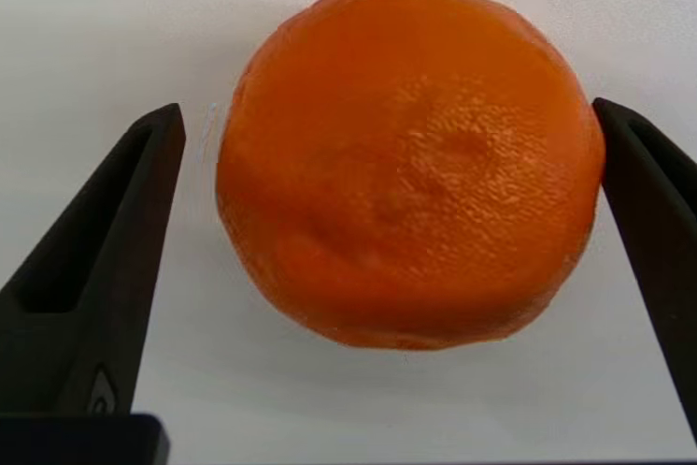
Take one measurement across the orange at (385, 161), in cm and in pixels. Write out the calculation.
True span ≈ 6.2 cm
Edges: (227, 121), (593, 215)
Apparent span = √((593 − 227)² + (215 − 121)²) = 378 px
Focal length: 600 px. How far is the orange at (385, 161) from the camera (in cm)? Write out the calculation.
Distance from the camera = focal length × true span ÷ apparent span = 600 × 6.2 ÷ 378 = 9.8 cm
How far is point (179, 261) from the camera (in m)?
0.172
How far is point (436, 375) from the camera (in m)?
0.174
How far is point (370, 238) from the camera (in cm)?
9.2
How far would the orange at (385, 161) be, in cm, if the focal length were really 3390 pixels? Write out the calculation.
Distance from the camera = focal length × true span ÷ apparent span = 3390 × 6.2 ÷ 378 = 55.6 cm
